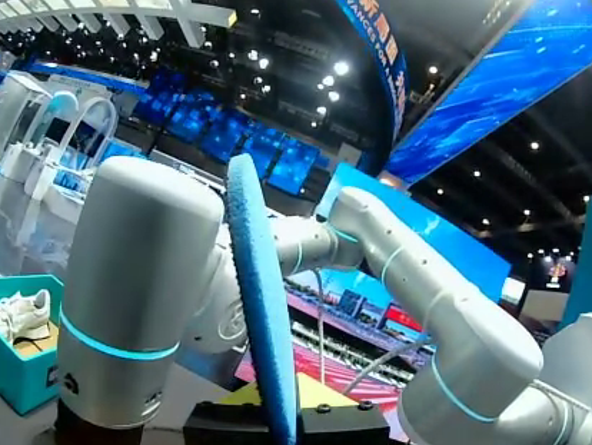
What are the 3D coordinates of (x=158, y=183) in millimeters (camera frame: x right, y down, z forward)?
(-75, -23, 153)

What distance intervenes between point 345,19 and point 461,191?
4.597 meters

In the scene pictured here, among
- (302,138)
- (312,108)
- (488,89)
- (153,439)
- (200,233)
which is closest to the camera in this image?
(200,233)

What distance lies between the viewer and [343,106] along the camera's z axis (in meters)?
5.793

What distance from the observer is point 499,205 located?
5.920 meters

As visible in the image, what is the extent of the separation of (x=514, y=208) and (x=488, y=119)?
3089 mm

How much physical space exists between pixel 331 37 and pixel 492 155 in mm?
3679

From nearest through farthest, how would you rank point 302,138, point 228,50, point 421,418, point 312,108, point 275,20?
point 421,418, point 275,20, point 228,50, point 312,108, point 302,138

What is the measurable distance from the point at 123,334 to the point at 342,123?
6672mm

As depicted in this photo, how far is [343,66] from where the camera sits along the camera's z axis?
15.700 feet

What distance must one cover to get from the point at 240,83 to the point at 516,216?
719.4 centimetres

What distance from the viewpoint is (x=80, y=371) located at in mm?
141

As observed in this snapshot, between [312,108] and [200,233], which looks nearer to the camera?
[200,233]

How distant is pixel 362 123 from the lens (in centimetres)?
601.4

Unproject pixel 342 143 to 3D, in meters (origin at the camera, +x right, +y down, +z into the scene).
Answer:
(1.074, -1.868, 6.920)

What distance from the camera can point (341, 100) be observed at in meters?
5.670

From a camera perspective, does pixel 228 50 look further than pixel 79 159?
Yes

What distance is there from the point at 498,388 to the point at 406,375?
246.7 cm

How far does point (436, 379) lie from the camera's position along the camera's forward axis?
268 mm

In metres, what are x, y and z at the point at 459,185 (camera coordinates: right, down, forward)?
(3.719, -0.959, 6.202)

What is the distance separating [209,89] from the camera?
683.1 cm

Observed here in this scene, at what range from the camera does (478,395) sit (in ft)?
0.748
